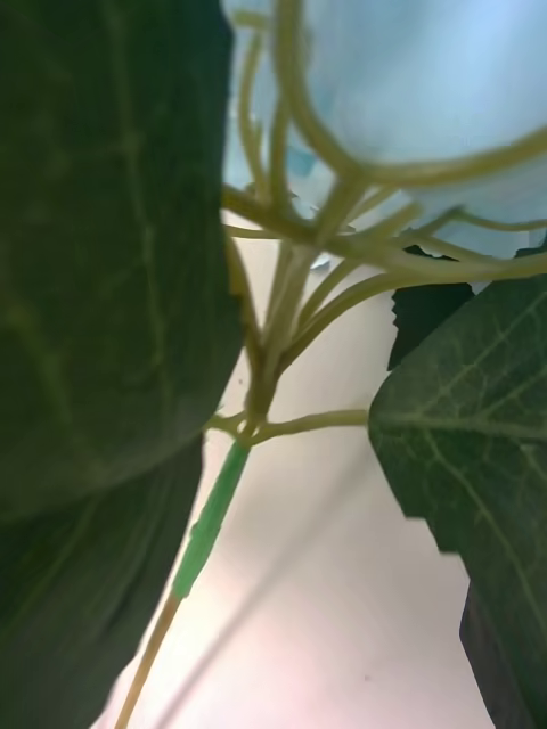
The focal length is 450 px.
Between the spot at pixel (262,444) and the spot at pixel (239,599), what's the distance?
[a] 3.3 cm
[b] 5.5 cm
b
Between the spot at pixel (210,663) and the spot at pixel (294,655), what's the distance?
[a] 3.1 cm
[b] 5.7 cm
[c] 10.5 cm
a
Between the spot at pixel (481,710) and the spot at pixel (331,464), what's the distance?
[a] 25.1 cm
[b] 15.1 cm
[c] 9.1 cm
c
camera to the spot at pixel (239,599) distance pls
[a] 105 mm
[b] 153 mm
b
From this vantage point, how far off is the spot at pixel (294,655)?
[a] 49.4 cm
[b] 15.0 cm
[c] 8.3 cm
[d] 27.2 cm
b
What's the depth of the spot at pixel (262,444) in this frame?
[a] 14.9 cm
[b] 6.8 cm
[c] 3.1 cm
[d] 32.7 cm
a
